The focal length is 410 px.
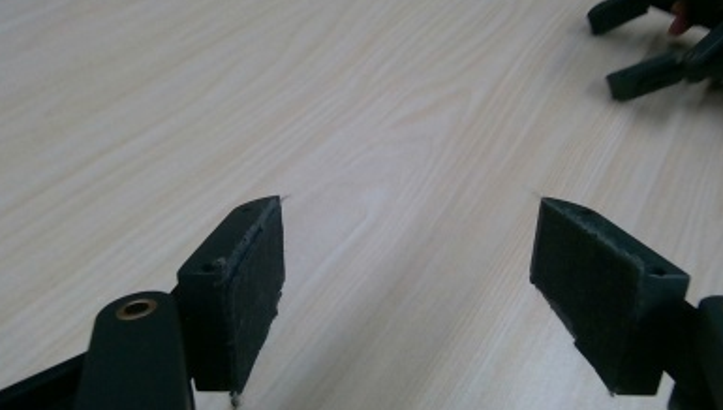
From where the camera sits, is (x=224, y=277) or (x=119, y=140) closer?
(x=224, y=277)

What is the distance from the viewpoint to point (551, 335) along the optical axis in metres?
0.191

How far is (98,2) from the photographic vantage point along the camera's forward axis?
12.14 inches

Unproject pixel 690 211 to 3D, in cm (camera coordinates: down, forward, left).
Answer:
(0.4, 23.7, -19.7)

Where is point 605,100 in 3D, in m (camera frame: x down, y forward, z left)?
(-0.076, 0.288, -0.178)

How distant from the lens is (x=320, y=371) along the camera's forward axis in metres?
0.177

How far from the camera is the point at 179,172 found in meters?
0.228

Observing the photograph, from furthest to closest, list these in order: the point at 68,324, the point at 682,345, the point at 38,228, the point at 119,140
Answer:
1. the point at 119,140
2. the point at 38,228
3. the point at 68,324
4. the point at 682,345

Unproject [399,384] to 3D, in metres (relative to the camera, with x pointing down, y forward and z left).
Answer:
(0.077, 0.176, -0.016)

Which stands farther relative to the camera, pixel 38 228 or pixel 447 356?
pixel 38 228

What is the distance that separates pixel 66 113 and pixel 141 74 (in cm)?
5.1

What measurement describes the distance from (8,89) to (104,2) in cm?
10.1

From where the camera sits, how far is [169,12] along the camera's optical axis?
12.12 inches

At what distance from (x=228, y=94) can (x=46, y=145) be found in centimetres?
10.5

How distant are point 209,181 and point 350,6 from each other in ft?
0.644

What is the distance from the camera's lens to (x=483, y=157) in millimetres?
250

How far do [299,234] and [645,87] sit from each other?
248 millimetres

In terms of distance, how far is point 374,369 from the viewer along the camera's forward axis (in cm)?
17.8

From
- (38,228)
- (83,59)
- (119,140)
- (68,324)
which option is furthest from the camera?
(83,59)

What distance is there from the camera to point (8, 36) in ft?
0.920

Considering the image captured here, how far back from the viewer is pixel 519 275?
20.7cm

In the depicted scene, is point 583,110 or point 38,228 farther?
point 583,110
